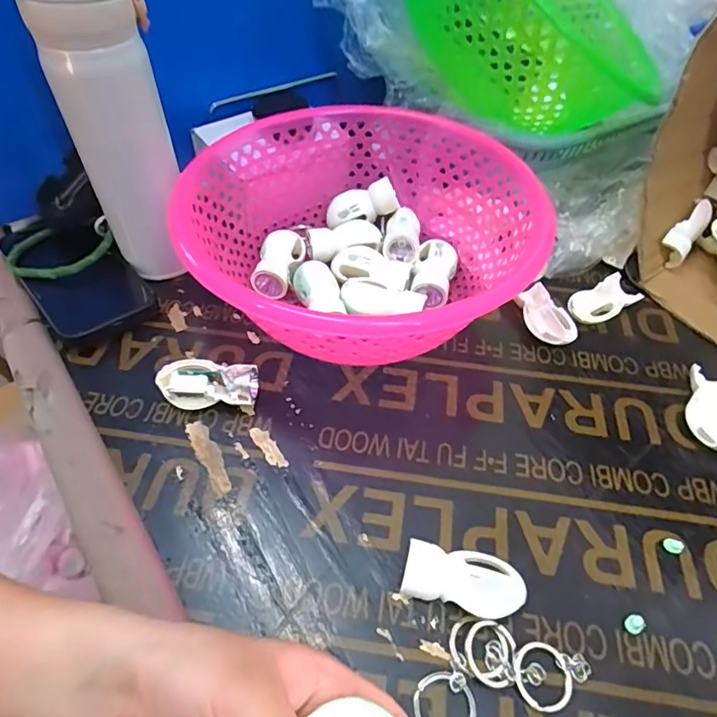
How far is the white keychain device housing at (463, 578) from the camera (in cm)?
27.5
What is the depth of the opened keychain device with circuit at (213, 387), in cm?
35.1
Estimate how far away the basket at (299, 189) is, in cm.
40.2
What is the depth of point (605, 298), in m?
0.400
